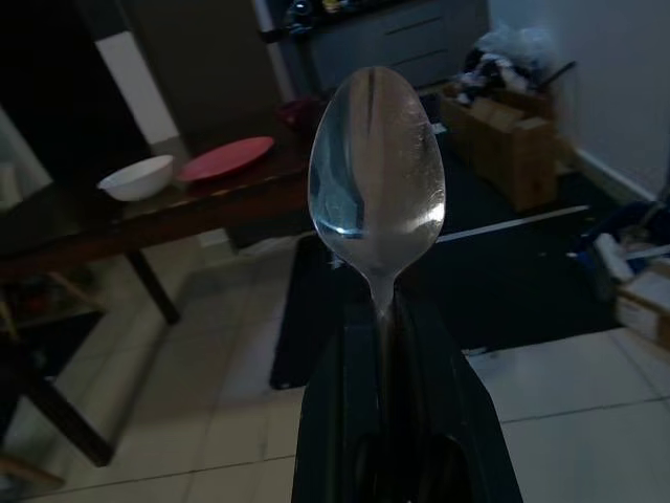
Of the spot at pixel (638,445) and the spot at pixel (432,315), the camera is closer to the spot at pixel (432,315).
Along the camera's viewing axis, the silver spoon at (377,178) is 117 mm out.
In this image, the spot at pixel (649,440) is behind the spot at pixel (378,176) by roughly 699 mm.
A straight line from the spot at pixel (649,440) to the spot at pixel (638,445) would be 25 mm long.
